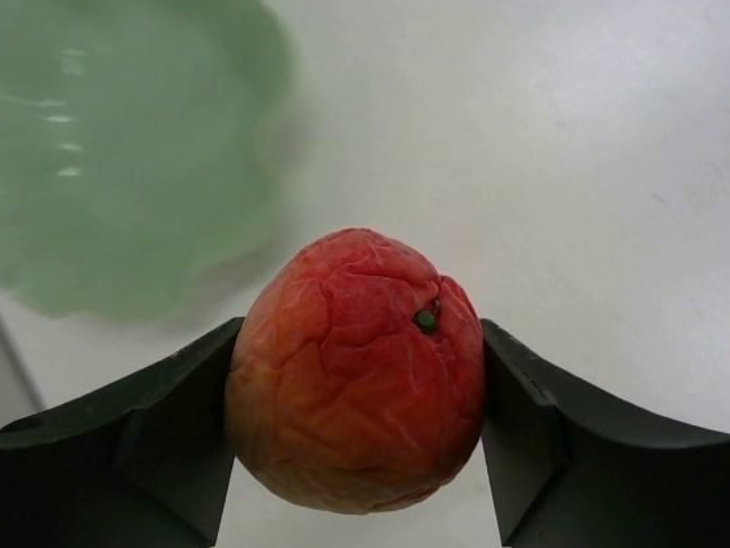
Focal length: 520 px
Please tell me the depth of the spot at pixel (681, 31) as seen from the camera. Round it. Looks like 25 centimetres.
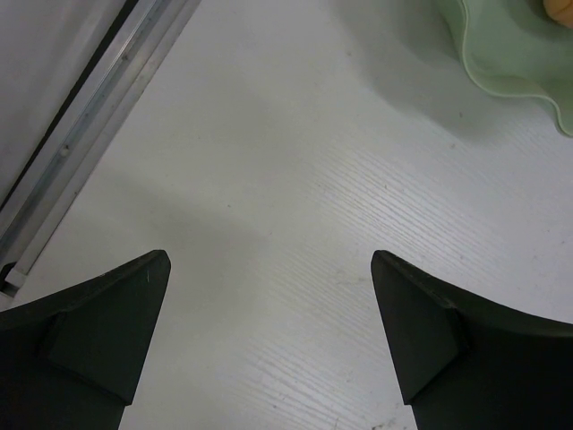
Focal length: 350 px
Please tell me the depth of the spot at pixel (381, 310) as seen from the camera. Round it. Looks like 14 centimetres.
